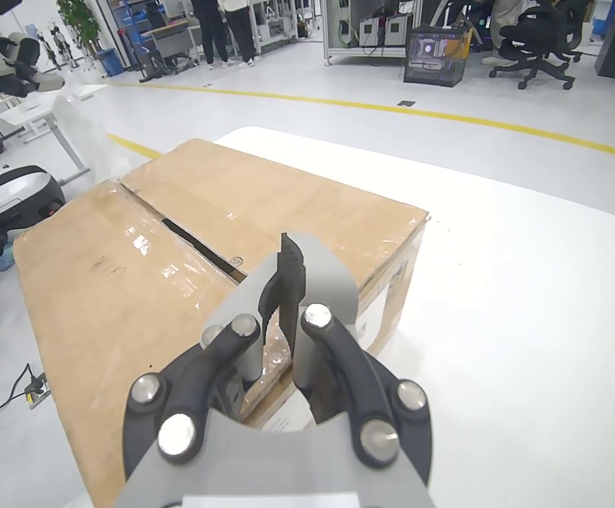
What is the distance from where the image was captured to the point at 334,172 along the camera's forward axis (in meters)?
0.538

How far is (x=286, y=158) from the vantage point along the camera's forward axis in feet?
1.970

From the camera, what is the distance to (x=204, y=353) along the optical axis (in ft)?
0.242

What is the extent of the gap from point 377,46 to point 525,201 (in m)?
3.293

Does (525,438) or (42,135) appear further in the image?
(42,135)

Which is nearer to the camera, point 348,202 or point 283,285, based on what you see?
point 283,285

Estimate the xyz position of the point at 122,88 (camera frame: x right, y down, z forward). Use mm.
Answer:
(-3229, -2882, 4276)

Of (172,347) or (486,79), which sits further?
(486,79)

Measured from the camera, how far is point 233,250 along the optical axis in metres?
0.182

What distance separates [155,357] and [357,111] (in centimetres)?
250.7

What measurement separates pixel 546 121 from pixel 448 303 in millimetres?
2279

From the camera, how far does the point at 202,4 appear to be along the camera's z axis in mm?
3562

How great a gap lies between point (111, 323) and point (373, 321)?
17.5 centimetres

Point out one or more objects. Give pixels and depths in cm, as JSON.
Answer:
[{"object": "box", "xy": [160, 248], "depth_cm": 19.5}]

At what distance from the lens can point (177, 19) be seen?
4.112 metres

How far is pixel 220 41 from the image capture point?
13.138ft

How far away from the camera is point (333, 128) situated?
6.857ft

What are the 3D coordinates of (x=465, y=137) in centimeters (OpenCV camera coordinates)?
(101.5, -74.8, 176.4)
